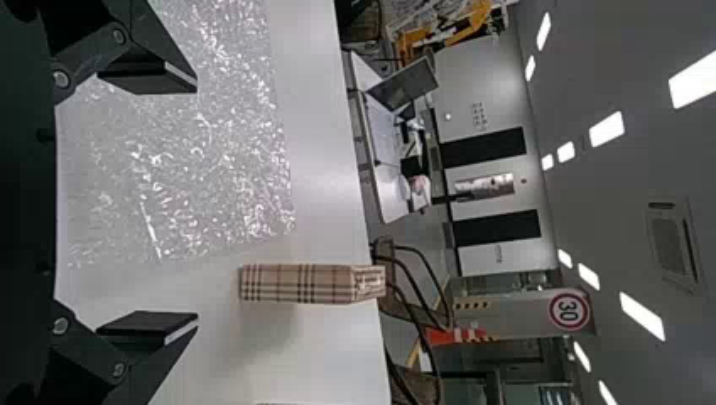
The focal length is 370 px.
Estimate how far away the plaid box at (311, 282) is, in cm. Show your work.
Actual span ~ 3.1 cm
Edge pixels: (311, 302), (312, 263)
Span in the image = sqrt((312 - 311)**2 + (302 - 263)**2) = 39 px
Distance = focal length * actual span / span in the image = 370 * 3.1 / 39 = 29.4 cm
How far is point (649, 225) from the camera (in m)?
3.947
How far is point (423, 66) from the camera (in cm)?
122.4
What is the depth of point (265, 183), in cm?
34.6
